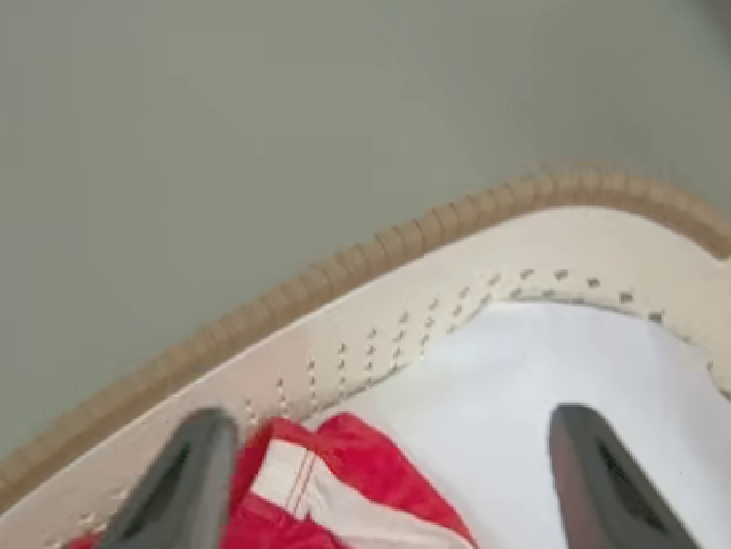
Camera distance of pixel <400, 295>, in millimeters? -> It's roughly 262 millimeters from the lens.
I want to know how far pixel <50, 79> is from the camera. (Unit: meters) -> Somewhere near 0.425 meters.
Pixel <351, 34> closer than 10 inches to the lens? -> No.
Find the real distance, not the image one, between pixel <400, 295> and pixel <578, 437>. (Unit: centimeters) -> ~16.7 centimeters
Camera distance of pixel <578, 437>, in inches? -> Its depth is about 3.8 inches.
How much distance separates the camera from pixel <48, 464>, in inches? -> I'd say 8.3 inches.
